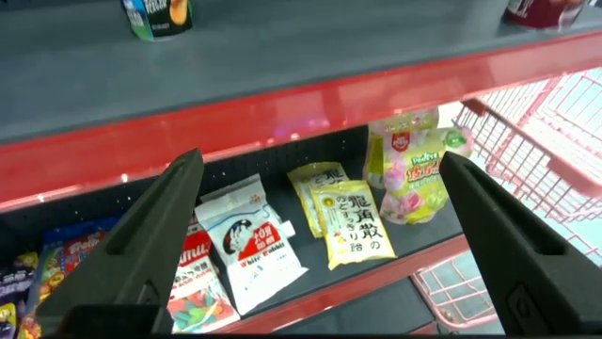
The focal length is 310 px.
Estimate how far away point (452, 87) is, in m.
0.29
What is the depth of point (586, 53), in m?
0.33
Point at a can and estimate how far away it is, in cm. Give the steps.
Pixel: (160, 18)
Edges: (129, 20), (191, 20)
Apparent size = 191 − 129 = 62 px
Real size ≈ 5.8 cm
Depth = focal length × real size ÷ apparent size = 310 × 5.8 ÷ 62 = 29.0 cm
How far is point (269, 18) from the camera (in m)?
0.35
